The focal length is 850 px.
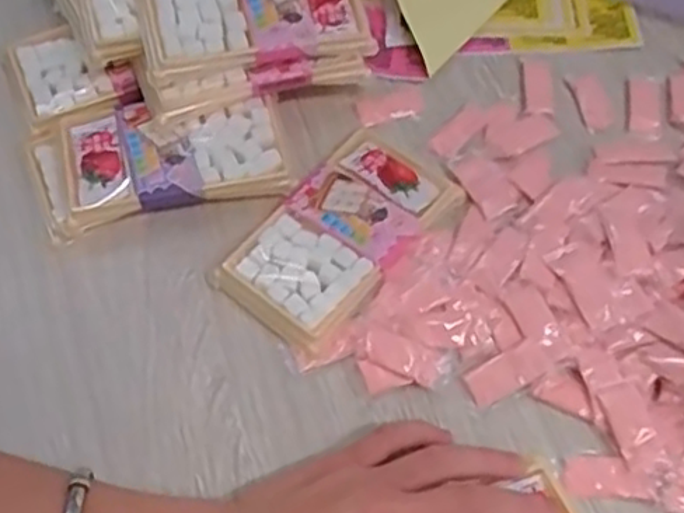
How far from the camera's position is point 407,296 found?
18.61 inches

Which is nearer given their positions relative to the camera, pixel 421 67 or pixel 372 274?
pixel 372 274

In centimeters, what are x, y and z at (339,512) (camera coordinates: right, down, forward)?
(-0.1, 11.2, 37.3)

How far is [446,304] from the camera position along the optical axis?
1.543 ft

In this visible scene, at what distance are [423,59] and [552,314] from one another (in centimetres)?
20.0

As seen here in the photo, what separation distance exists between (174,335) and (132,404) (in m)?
0.044

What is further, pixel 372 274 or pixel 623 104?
pixel 623 104

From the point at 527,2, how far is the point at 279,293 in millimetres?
294

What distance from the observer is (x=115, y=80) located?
53.8 centimetres

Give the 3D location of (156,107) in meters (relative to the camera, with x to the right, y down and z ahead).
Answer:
(-0.111, -0.090, 0.504)

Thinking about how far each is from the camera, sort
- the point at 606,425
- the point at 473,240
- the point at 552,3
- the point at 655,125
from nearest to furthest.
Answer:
the point at 606,425 → the point at 473,240 → the point at 655,125 → the point at 552,3

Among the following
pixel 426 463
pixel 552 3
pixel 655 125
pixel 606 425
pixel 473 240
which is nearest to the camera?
pixel 426 463

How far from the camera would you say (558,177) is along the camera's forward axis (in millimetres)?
514

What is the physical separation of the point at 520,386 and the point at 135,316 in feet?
0.690

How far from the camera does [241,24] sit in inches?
20.40

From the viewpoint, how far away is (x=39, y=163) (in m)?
0.507

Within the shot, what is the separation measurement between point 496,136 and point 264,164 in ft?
0.481

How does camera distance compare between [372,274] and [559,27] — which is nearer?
[372,274]

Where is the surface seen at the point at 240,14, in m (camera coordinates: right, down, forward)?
(-0.062, -0.147, 0.516)

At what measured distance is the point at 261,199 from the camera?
0.496m

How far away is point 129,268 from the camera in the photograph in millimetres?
483

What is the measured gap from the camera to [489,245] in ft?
1.603

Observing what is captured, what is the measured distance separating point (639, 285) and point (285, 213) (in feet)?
0.639
